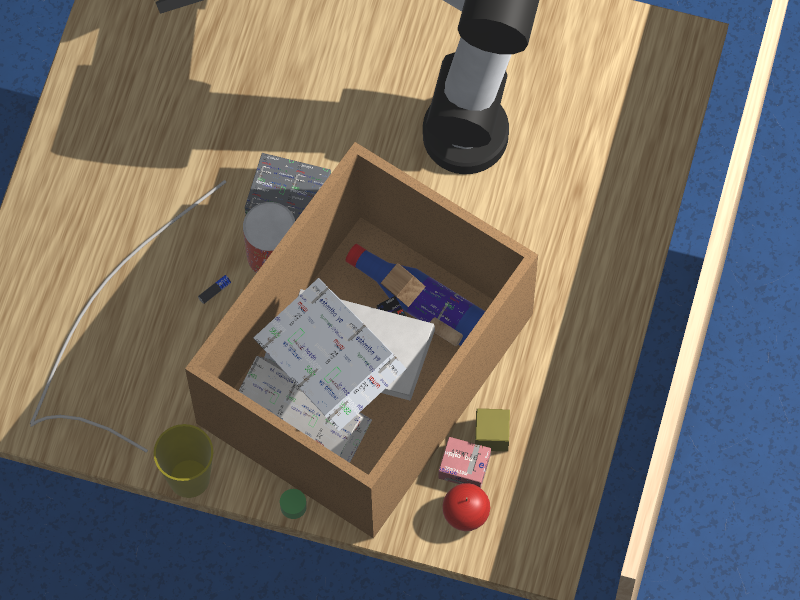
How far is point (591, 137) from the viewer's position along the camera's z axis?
4390 mm

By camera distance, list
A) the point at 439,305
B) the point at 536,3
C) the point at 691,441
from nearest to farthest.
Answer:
the point at 536,3
the point at 439,305
the point at 691,441

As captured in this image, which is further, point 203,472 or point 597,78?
point 597,78

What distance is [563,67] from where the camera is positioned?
14.542ft

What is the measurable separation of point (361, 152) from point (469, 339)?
1.019 feet

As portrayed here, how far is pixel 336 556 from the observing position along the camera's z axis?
5097mm

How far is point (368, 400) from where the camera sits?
398.9cm

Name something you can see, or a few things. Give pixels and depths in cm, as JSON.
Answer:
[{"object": "battery", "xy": [214, 289], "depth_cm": 429.1}]

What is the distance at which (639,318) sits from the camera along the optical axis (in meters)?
4.285

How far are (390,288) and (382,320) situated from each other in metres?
0.046

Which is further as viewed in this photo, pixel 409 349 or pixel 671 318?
pixel 671 318

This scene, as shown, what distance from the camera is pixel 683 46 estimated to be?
14.580 feet

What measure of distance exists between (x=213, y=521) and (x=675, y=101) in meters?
1.208

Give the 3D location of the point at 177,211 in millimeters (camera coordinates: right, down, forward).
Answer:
(-320, -127, 4351)

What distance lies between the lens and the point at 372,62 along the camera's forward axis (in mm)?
4437

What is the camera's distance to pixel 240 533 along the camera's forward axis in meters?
5.113

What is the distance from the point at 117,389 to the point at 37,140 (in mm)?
406

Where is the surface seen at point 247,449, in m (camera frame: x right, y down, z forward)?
(-0.211, 0.206, 4.180)
